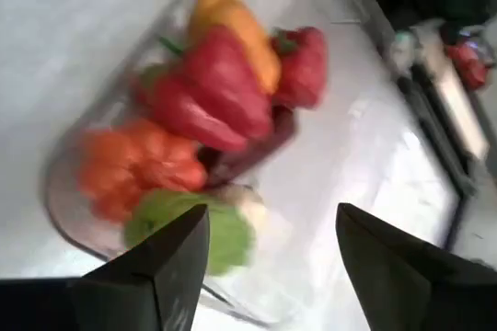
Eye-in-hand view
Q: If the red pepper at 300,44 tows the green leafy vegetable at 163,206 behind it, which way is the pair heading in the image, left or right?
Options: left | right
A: right
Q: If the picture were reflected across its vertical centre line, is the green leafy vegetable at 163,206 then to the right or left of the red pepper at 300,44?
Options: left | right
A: right
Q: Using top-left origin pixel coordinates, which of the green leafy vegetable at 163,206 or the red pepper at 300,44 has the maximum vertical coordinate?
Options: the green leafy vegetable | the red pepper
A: the green leafy vegetable
